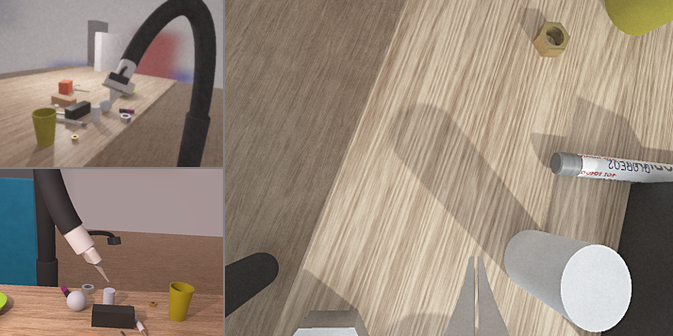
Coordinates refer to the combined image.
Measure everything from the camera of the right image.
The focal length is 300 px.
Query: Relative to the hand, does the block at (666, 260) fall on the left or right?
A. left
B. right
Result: B
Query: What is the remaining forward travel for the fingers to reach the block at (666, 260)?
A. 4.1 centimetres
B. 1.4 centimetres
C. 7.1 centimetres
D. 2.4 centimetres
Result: A
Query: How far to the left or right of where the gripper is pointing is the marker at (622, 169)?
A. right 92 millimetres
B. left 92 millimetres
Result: A
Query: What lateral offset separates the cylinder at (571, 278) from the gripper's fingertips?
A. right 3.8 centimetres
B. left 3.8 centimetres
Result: A
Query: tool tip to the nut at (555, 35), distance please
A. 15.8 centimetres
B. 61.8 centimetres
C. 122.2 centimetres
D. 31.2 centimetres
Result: A
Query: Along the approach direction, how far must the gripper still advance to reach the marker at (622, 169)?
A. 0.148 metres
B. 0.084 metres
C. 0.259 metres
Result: B
